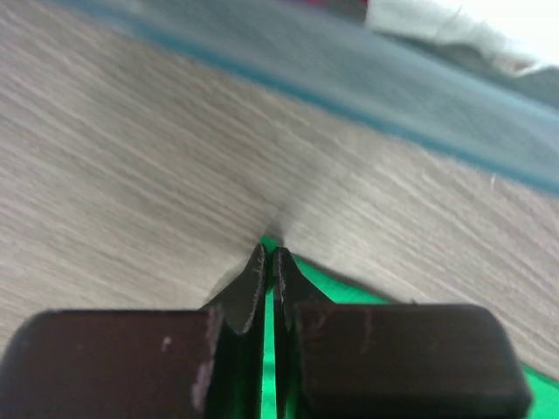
From this vantage point, how far off is the spot at pixel [58, 199]?
approx. 133 millimeters
What is the distance between the camera and the spot at pixel [160, 46]?
approx. 115 millimeters
Could you check which is nearer to the camera, the spot at pixel [243, 26] or the spot at pixel [149, 250]?
the spot at pixel [243, 26]
Which one is closer up, the spot at pixel [301, 154] or the spot at pixel [123, 26]?
the spot at pixel [123, 26]
